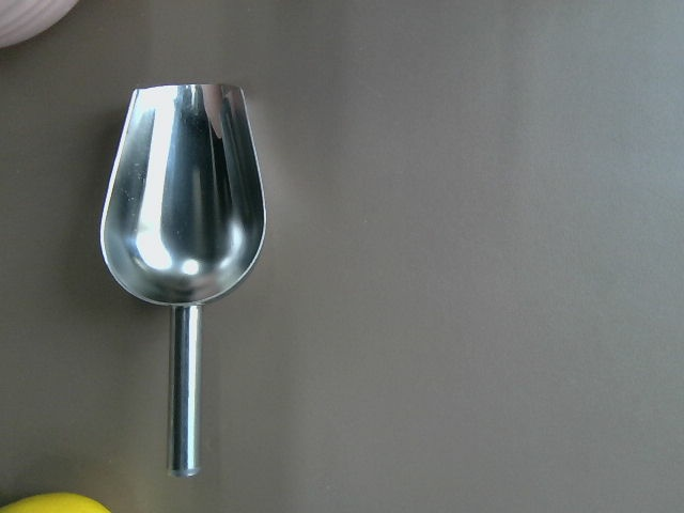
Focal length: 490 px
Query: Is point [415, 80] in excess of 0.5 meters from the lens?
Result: no
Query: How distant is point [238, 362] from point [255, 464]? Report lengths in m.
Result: roughly 0.069 meters
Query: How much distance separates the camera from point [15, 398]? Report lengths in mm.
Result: roughly 333 millimeters
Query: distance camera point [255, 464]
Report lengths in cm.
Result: roughly 33.0 centimeters
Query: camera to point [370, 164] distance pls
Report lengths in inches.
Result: roughly 12.9 inches
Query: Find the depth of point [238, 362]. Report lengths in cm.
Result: roughly 33.0 centimeters
